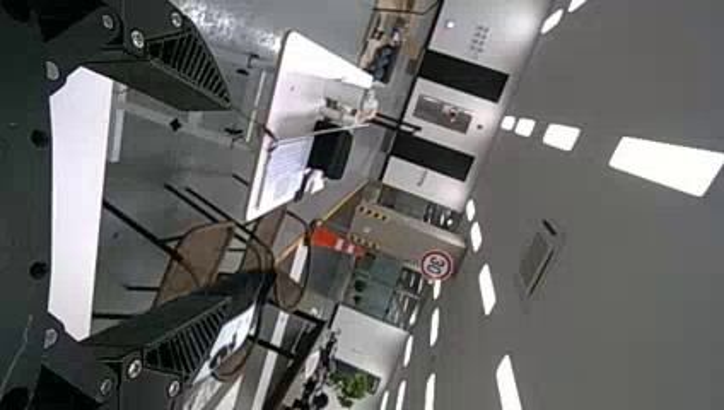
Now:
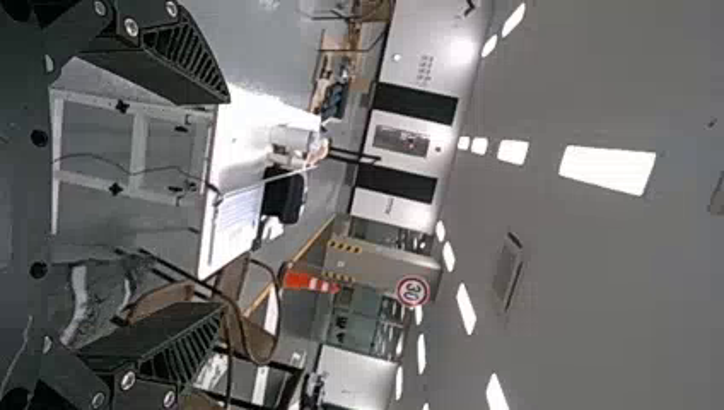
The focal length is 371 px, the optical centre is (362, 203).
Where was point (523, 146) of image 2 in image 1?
[573, 132]
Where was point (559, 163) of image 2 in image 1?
[611, 153]
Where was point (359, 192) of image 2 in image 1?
[393, 160]
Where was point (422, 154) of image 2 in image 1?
[463, 130]
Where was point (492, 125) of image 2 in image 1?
[542, 107]
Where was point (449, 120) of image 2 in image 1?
[496, 97]
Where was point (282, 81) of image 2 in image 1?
[334, 37]
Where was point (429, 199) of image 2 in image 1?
[463, 176]
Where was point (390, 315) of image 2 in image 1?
[407, 286]
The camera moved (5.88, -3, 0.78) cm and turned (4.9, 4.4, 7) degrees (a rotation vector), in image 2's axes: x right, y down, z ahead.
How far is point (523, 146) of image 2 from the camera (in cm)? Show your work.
In image 1: (573, 132)
Lens distortion: small
With the camera's turn undone = (573, 132) rotated by (-4.9, -4.4, -7) degrees = (526, 144)
Parallax in x = 526 - 523 = 3 px, too small to triangulate
Depth ≈ 463.2 cm
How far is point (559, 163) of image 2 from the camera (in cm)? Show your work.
In image 1: (611, 153)
Lens distortion: small
With the camera's turn undone = (611, 153) rotated by (-4.9, -4.4, -7) degrees = (564, 160)
Parallax in x = 564 - 559 = 5 px, too small to triangulate
Depth ≈ 351.5 cm
